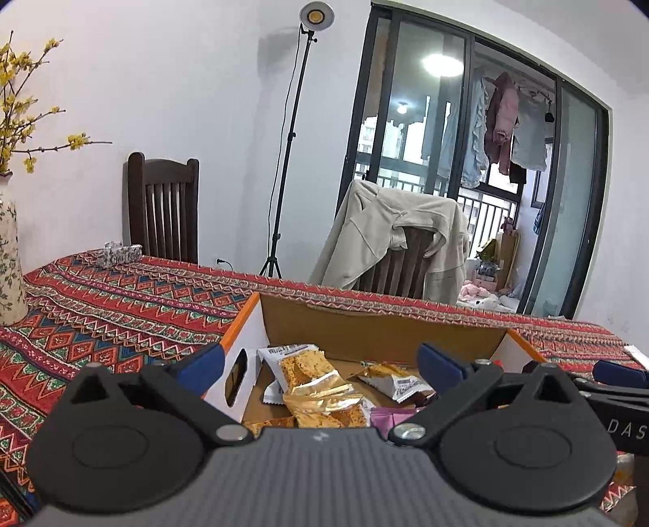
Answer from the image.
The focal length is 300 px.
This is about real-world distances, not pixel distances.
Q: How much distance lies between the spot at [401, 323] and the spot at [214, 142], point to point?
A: 46.0 in.
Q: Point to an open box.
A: [377, 324]
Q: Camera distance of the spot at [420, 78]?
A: 66.5 in.
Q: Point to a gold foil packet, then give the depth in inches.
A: [324, 399], 9.0 in
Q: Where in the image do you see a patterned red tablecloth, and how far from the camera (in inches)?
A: [121, 300], 14.9 in
